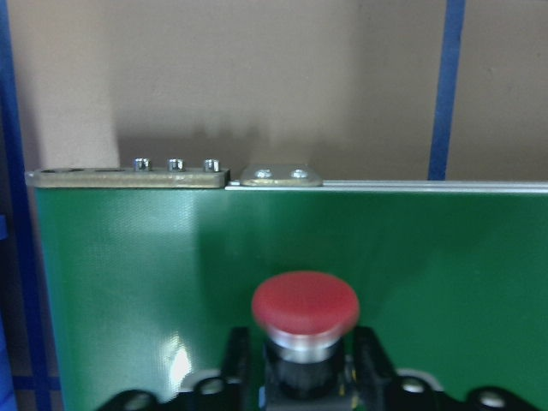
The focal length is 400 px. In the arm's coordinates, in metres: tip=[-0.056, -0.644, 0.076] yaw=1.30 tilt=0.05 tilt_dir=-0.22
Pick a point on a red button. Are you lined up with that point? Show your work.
Red button: at (297, 303)
Going straight down, the gripper lands at: (307, 349)
Offset right in the image ≈ -0.004 m
Offset up in the image ≈ 0.026 m
Image right, in the arm's axes = (cos(yaw), sin(yaw)) = (cos(1.30), sin(1.30)) = (0.267, 0.964)
Image up, in the arm's axes = (-sin(yaw), cos(yaw)) = (-0.964, 0.267)
Move = offset right × image right + offset up × image up = -0.004 × (0.267, 0.964) + 0.026 × (-0.964, 0.267) = (-0.026, 0.003) m
Goal = tip + move = (-0.056, -0.644) + (-0.026, 0.003) = (-0.082, -0.641) m
Distance to move = √((-0.026)² + 0.003²) = 0.026 m
Lined up (within 0.02 m)? 0.026 ≥ 0.02, so no
